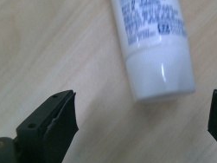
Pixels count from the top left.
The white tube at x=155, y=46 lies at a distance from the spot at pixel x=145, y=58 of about 0.8 cm.
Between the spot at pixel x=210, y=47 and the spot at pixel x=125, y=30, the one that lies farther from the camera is the spot at pixel x=210, y=47.
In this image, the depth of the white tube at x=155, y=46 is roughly 9.8 cm.
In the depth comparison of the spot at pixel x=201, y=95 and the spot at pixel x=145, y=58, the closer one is the spot at pixel x=145, y=58.
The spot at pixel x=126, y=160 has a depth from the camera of 12.9 cm.
